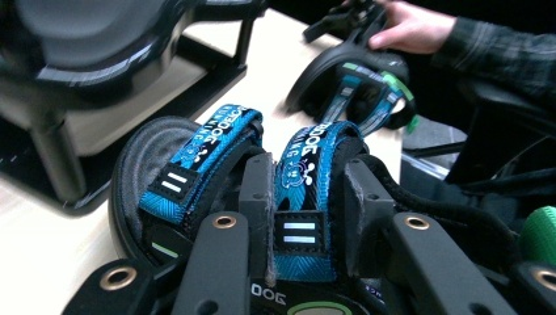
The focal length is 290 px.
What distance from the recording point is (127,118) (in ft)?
0.889

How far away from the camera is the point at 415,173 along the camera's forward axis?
422 mm

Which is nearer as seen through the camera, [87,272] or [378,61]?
[87,272]

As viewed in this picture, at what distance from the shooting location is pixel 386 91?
320 millimetres

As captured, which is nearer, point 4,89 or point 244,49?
point 4,89

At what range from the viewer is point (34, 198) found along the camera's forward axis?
0.643 feet

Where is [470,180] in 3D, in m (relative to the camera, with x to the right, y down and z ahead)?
(0.342, 0.040, 0.503)

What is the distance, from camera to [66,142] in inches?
6.20

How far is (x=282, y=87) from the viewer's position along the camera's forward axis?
0.387 m

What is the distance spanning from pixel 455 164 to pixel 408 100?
235 millimetres

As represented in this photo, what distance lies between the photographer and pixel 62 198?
0.599ft

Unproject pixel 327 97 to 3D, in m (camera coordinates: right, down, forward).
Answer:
(0.056, -0.068, 0.324)

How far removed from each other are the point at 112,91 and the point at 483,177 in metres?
0.563

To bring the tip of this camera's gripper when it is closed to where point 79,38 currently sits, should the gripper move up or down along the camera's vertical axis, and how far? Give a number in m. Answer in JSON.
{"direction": "up", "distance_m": 0.071}

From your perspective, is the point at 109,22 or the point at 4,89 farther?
the point at 109,22

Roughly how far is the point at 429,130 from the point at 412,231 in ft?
6.593

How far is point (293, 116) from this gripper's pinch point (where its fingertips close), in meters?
0.241

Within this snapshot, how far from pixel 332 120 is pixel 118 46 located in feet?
0.777

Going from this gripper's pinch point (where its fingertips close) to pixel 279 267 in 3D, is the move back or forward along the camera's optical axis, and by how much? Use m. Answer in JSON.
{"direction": "back", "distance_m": 0.025}

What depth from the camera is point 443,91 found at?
135.8 centimetres

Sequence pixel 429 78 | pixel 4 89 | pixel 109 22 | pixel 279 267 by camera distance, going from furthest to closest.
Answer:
pixel 429 78, pixel 109 22, pixel 4 89, pixel 279 267

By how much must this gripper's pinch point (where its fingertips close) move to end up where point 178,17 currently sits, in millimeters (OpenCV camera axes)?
(-78, -105, 83)

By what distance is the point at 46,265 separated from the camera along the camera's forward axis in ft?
0.565

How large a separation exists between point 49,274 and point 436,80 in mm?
1506

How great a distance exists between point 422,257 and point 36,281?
210mm

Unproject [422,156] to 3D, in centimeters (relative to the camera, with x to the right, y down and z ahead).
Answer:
(78.7, -0.5, 154.4)

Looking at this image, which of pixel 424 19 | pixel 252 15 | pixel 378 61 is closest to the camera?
pixel 252 15
